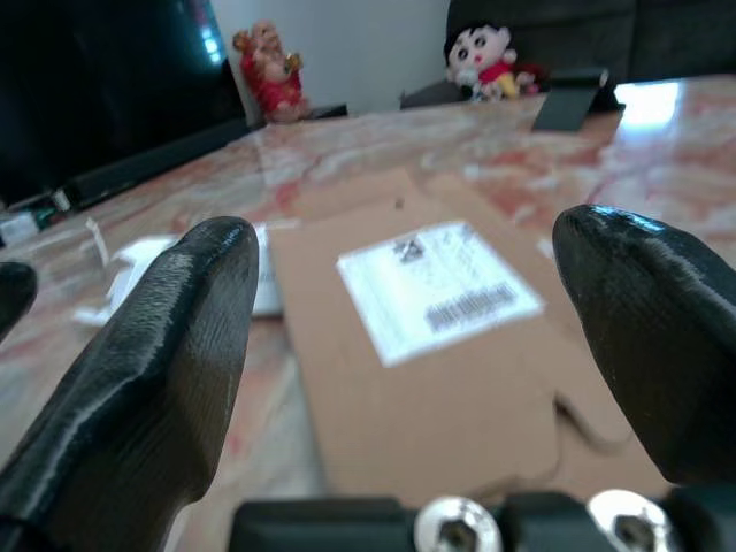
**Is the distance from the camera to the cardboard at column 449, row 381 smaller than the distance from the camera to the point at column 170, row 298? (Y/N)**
N

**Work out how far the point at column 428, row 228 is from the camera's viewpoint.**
It's about 12.4in away.

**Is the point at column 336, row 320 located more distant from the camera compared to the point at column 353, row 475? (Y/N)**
Y

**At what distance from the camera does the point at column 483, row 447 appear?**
Approximately 7.2in.

